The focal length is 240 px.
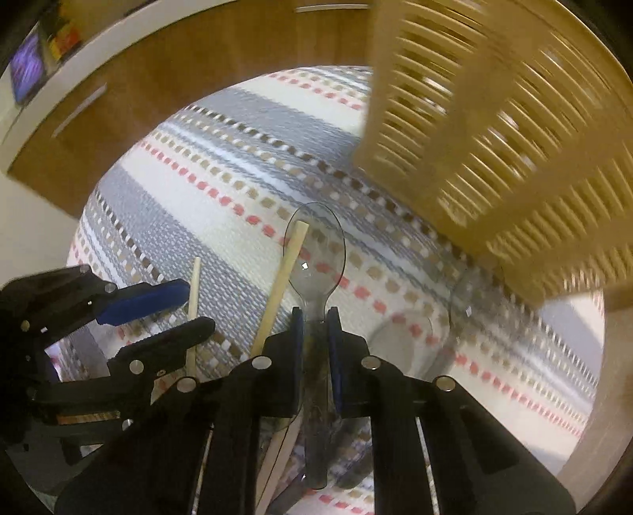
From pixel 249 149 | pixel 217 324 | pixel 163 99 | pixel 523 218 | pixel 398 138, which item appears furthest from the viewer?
pixel 163 99

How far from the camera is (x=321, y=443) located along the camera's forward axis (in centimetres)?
11.1

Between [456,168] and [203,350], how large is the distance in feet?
0.55

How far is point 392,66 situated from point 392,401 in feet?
0.40

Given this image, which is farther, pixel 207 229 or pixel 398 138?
pixel 207 229

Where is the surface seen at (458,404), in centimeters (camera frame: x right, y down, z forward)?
(4.4, 4.5, 5.6)

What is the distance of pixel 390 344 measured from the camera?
12.5cm

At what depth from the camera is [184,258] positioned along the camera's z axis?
0.14 m

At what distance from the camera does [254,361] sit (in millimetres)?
82

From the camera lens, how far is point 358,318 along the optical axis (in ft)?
0.43

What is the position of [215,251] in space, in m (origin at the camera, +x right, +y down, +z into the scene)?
(-0.062, -0.005, 0.142)

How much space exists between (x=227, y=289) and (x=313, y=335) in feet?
0.18

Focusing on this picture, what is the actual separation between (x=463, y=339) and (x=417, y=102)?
13.1 centimetres

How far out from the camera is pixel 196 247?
0.469ft

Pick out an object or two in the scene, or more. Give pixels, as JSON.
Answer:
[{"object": "basket", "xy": [514, 131]}, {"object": "clear spoon", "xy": [315, 248]}]

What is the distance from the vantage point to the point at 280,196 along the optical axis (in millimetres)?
150

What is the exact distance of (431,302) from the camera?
13.0 centimetres

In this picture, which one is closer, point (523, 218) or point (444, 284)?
point (523, 218)
